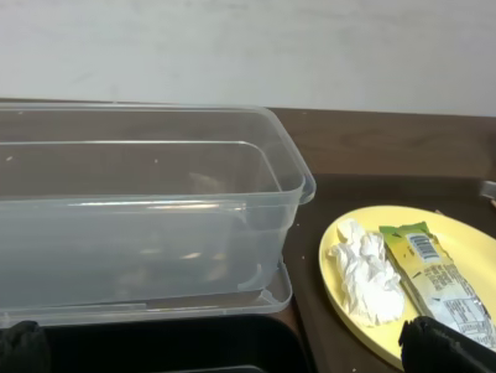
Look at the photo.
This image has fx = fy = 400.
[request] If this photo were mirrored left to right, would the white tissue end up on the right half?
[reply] No
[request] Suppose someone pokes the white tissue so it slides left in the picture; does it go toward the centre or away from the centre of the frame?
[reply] Toward the centre
